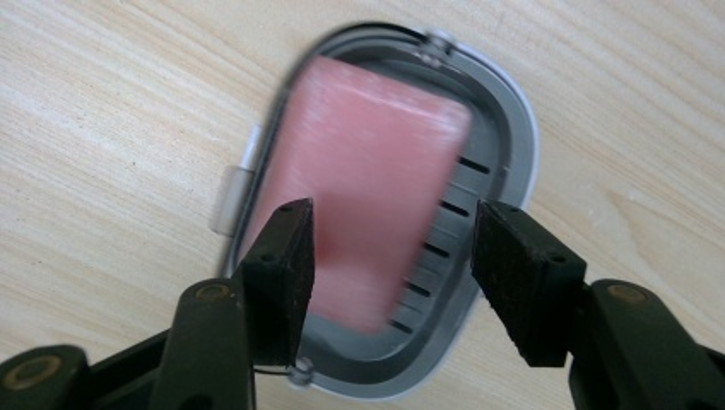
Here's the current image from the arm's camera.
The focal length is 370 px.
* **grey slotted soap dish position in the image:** (513, 128)
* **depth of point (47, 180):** 16.6 cm
